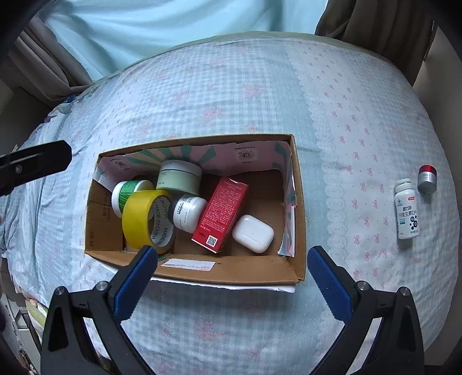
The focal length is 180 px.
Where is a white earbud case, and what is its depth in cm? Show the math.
Pixel: (252, 233)
Edges: (236, 223), (270, 244)
Size in pixels = √((270 − 236)² + (244 − 223)²) = 40 px
Real size ≈ 5.5 cm
Distance = focal length × real size / size in pixels = 180 × 5.5 / 40 = 24.8 cm
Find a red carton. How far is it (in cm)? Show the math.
Pixel: (222, 213)
Edges: (203, 247), (237, 181)
Size in pixels = √((237 − 203)² + (247 − 181)²) = 74 px
Real size ≈ 9.8 cm
Distance = focal length × real size / size in pixels = 180 × 9.8 / 74 = 23.8 cm
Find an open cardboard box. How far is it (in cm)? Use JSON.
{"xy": [254, 271], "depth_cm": 18.3}
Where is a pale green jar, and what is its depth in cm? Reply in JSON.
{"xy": [179, 176], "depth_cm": 23.4}
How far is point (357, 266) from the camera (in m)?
0.214
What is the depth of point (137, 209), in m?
0.204
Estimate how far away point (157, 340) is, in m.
0.225
